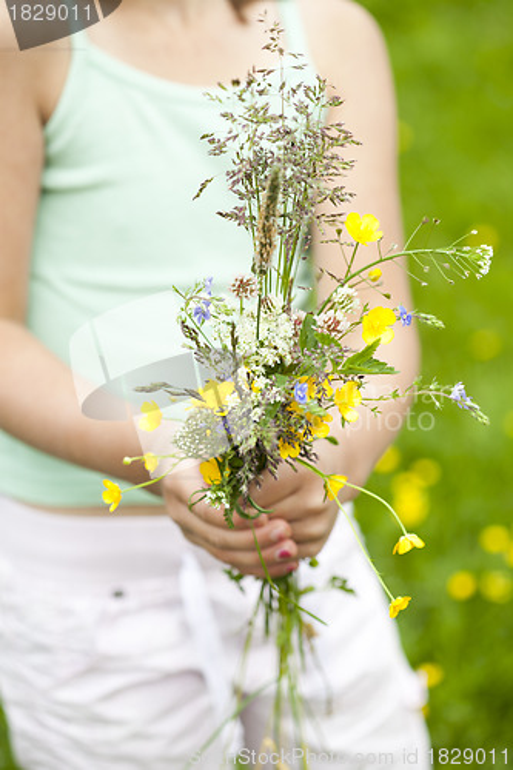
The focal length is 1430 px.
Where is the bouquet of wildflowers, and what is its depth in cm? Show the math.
Location: (288, 341)
Edge pixels: (276, 26), (276, 741)
Size in pixels = 741 - 26 = 715 px
Actual size ~ 48.7 cm
Depth = focal length * actual size / size in pixels = 1430 * 48.7 / 715 = 97.4 cm
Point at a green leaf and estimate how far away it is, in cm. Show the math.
Location: (367, 362)
Edge pixels: (344, 362), (396, 370)
Size in pixels = sqrt((396 - 344)**2 + (370 - 362)**2) = 53 px
Actual size ~ 3.6 cm
Depth = focal length * actual size / size in pixels = 1430 * 3.6 / 53 = 97.1 cm
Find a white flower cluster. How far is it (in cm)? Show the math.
Location: (267, 339)
Edge pixels: (214, 325), (293, 344)
Size in pixels = sqrt((293 - 214)**2 + (344 - 325)**2) = 81 px
Actual size ~ 5.5 cm
Depth = focal length * actual size / size in pixels = 1430 * 5.5 / 81 = 97.1 cm
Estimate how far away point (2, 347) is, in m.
1.309
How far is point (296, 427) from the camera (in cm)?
98.9
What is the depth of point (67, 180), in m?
1.380
